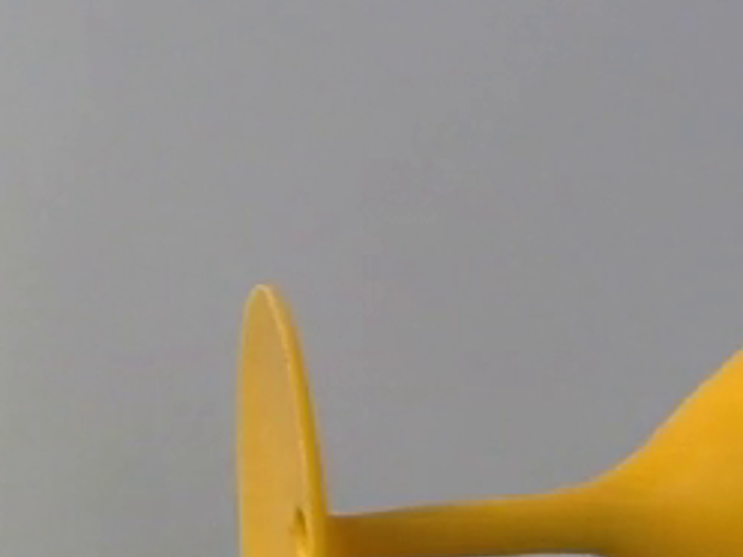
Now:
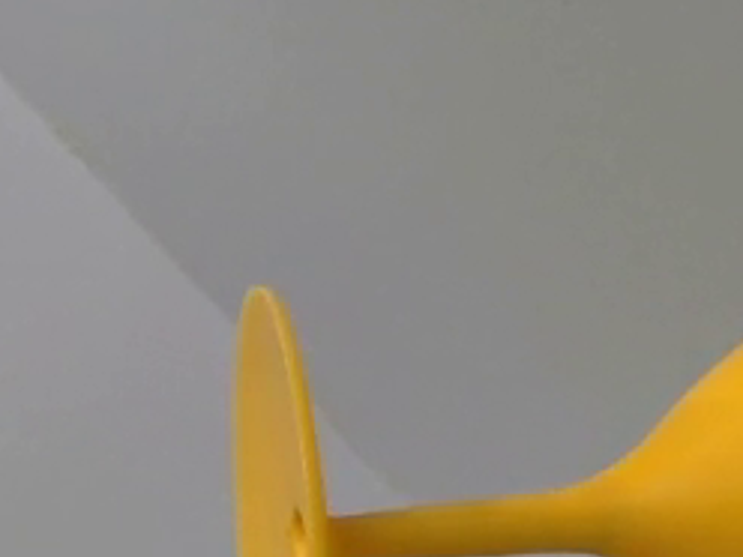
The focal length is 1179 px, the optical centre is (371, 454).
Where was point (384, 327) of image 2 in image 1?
out of view
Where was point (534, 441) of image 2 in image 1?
out of view
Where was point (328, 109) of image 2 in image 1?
out of view
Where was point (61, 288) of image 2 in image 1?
out of view
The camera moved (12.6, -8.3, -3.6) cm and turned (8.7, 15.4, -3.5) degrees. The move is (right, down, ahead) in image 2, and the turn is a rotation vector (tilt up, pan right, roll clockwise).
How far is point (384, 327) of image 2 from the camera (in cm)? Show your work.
Same point in image 1: out of view, so can't triangulate
Depth by eye ≈ 70.3 cm
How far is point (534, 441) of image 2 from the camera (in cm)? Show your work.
Same point in image 1: out of view, so can't triangulate
Depth by eye ≈ 69.9 cm
